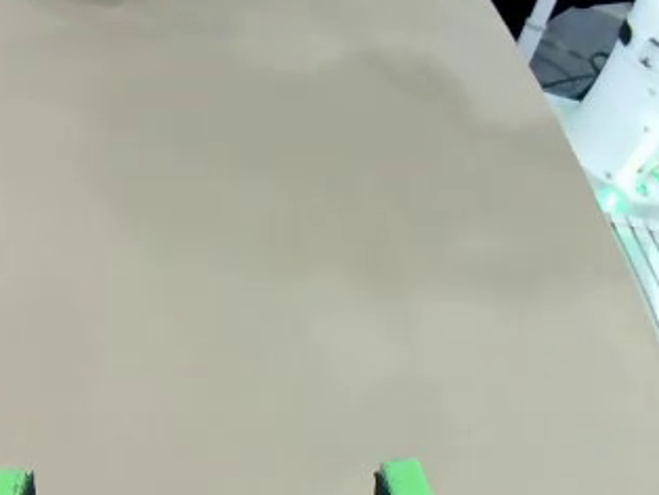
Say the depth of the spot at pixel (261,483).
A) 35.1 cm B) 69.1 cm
A
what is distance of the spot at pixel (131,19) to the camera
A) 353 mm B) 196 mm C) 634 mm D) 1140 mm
C
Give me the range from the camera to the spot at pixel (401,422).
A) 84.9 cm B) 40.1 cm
B
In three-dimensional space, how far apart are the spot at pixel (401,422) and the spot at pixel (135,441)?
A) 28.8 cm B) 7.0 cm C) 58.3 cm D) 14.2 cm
D
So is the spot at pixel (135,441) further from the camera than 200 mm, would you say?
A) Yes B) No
A
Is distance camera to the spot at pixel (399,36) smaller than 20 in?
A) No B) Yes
A
